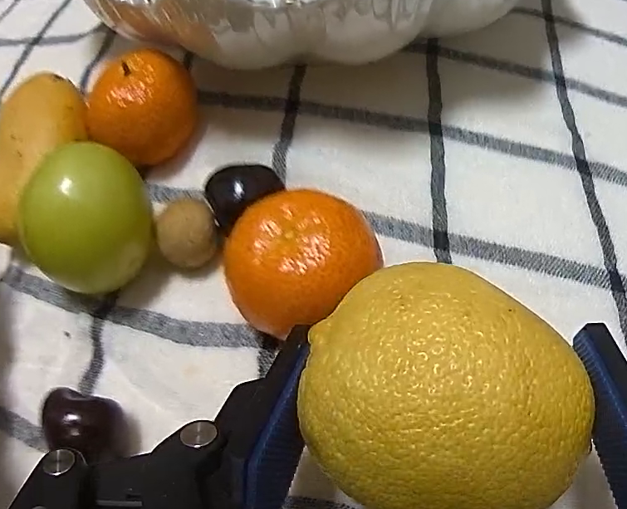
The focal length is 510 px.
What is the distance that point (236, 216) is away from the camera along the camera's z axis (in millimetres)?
168

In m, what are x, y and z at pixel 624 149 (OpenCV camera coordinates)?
(0.130, -0.043, 0.184)

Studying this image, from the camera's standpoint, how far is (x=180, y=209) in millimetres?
169

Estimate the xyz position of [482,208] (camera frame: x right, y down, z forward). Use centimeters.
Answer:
(6.1, -1.7, 17.8)

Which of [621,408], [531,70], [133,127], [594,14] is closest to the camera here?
[621,408]

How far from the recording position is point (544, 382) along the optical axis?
0.082 m

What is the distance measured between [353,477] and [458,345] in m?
0.031

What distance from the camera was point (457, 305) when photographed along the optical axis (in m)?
0.092

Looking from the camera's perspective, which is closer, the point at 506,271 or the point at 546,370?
the point at 546,370

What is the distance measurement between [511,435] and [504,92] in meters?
0.173

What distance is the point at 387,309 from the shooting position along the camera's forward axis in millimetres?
96

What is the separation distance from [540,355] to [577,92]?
170 mm

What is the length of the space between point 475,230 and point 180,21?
0.426ft

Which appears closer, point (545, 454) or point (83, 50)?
point (545, 454)

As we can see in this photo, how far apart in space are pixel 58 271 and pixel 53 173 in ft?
0.098

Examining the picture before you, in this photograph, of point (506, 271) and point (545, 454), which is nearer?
point (545, 454)

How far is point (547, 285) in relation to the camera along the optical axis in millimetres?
159

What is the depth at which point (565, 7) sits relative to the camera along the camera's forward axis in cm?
23.8

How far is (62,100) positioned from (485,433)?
19.5 centimetres

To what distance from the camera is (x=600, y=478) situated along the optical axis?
0.124 meters

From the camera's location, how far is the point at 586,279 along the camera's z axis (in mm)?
158

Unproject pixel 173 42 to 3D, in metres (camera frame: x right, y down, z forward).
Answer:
(-0.062, -0.083, 0.193)

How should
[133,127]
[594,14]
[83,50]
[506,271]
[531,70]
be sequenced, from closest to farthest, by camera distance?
1. [506,271]
2. [133,127]
3. [531,70]
4. [594,14]
5. [83,50]
